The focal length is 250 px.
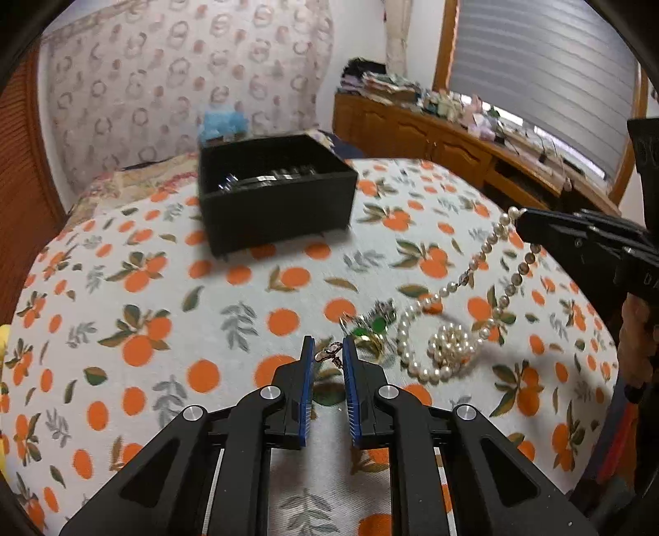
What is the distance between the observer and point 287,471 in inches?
3.93

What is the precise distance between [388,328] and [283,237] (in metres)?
0.11

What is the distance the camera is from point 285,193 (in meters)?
0.18

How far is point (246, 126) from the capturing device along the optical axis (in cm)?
161.6

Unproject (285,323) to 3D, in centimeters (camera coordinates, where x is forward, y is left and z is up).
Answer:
(16.1, 2.8, -2.8)

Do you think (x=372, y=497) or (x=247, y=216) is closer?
(x=372, y=497)

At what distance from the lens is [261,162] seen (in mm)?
267

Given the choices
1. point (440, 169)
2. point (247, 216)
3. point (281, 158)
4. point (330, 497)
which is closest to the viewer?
point (330, 497)

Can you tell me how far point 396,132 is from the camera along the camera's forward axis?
146.0 centimetres

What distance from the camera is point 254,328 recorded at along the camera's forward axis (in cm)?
15.5

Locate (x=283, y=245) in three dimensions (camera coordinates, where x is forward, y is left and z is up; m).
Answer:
(0.211, 0.039, 0.029)

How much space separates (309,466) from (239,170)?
28.7 centimetres

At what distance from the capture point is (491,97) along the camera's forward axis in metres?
1.11

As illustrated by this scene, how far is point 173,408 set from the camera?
0.11 m

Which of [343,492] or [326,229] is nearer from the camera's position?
[343,492]

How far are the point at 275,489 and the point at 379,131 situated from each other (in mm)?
1941

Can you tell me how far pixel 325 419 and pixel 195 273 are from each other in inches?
5.64

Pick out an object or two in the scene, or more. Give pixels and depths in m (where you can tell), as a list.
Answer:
- wooden dresser (453, 140): 1.130 m
- orange-print bedspread (173, 313): 0.154 m
- gold ring (369, 345)
- small brown earring (330, 353)
- black box (280, 215): 0.193 m
- coiled pearl necklace (449, 342)
